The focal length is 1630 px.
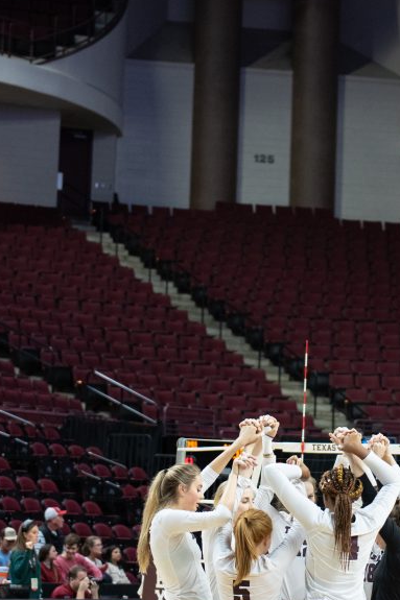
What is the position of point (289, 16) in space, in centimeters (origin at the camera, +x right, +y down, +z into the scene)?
(197, -626, 3559)

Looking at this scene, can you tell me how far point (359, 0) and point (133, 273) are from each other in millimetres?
9632

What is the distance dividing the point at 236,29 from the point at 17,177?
576cm

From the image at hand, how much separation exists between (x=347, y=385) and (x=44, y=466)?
7627mm

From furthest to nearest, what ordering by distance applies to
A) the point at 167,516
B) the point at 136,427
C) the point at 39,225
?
the point at 39,225 > the point at 136,427 > the point at 167,516

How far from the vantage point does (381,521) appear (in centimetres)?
825

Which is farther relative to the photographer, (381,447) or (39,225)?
(39,225)

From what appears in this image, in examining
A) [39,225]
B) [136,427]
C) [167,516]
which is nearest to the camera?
[167,516]

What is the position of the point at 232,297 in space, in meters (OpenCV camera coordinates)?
(0.60, -0.04, 30.14)

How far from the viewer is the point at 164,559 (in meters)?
8.48

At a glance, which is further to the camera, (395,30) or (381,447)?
(395,30)

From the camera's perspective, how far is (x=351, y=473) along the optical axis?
8252mm

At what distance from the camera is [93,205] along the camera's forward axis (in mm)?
33792

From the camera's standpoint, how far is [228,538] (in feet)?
26.8

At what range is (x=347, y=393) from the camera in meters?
27.2

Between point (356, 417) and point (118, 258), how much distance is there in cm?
680

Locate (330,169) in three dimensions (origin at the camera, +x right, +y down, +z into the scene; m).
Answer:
(2.80, -2.80, 34.71)

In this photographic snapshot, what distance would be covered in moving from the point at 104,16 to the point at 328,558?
25.9m

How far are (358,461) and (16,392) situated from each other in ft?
51.3

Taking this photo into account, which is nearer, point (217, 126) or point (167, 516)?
point (167, 516)

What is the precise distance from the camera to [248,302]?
3009 cm

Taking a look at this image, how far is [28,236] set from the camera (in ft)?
98.6

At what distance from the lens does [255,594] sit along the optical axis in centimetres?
791
